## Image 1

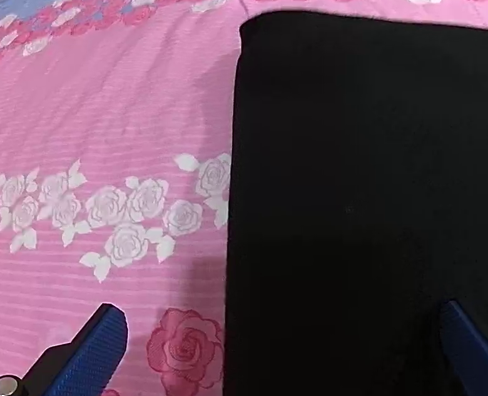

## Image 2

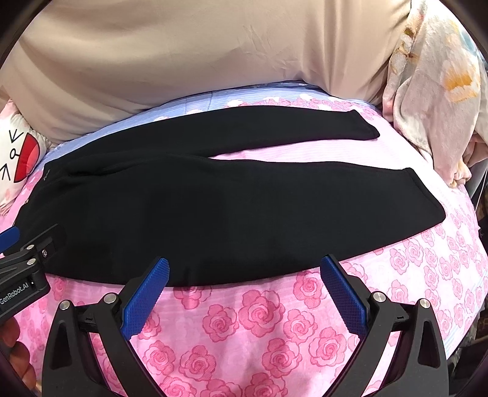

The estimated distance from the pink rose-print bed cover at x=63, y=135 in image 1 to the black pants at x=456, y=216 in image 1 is 9 inches.
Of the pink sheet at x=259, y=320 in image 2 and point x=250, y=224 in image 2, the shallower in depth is the pink sheet at x=259, y=320 in image 2.
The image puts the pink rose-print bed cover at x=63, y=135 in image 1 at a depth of 9 inches.
